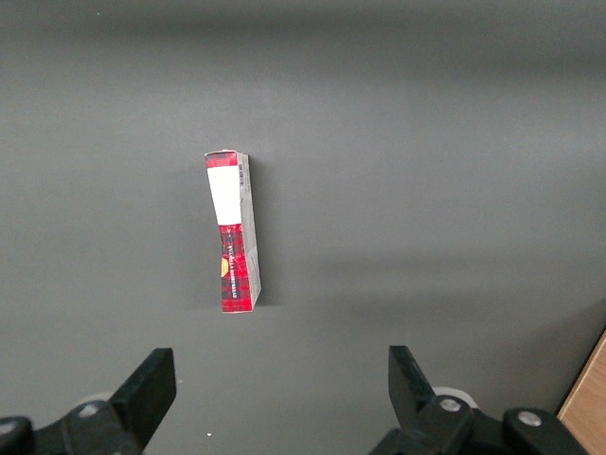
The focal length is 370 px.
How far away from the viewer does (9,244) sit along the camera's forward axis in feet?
1.75

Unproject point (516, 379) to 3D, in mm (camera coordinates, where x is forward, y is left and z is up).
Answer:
(589, -340, -237)

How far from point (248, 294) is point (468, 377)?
0.38 meters

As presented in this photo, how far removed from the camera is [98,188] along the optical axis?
0.52 meters

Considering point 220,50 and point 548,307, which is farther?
point 548,307

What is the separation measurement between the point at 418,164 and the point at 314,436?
468mm

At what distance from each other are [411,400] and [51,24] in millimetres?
608

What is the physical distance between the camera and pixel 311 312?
1.835ft

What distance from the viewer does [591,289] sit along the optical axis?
0.55m

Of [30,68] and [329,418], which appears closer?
[30,68]

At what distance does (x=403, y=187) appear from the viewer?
521 mm

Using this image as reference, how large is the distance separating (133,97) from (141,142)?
60mm

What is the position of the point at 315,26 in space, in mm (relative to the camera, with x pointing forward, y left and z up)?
(478, -13, 270)

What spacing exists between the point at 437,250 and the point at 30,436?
20.47 inches

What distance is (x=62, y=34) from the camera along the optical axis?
1.572 ft

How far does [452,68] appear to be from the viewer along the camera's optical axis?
0.49 metres

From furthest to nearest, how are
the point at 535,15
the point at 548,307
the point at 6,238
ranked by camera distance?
the point at 548,307 > the point at 6,238 > the point at 535,15

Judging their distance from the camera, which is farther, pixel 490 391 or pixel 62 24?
pixel 490 391

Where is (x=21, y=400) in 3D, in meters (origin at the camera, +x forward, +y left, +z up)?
(0.592, 0.459, -0.271)

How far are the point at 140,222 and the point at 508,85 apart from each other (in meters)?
0.55

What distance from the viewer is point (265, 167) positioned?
51.3cm

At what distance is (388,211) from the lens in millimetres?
527

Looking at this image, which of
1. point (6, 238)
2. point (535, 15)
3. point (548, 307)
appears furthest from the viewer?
point (548, 307)
